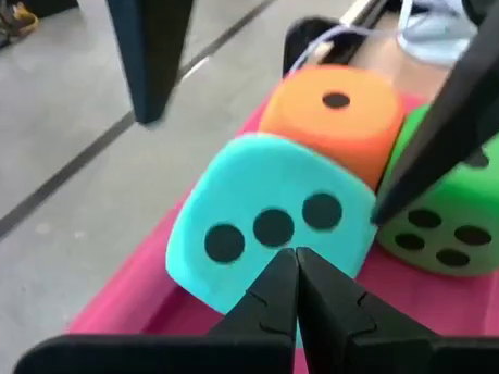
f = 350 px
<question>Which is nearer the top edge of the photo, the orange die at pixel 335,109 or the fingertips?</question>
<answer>The orange die at pixel 335,109.</answer>
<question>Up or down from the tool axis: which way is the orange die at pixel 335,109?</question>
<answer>Up.</answer>
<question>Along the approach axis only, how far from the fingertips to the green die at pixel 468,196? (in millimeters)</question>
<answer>Around 68 mm.</answer>
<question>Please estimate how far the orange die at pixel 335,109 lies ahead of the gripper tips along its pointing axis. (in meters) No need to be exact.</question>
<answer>Around 0.12 m.</answer>
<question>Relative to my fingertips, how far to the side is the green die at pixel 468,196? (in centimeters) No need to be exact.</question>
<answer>Right 9 cm.</answer>
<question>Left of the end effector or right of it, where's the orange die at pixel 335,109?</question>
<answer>Right.</answer>
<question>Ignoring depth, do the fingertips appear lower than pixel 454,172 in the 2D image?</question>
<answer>Yes.</answer>
